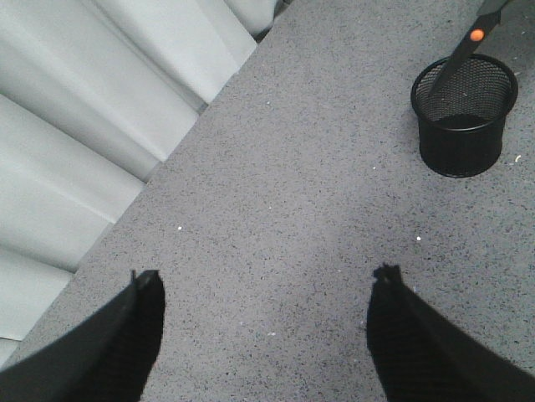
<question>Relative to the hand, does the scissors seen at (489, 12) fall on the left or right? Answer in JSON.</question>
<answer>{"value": "right"}</answer>
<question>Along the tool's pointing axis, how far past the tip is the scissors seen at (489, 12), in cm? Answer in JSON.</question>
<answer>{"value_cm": 25.5}</answer>
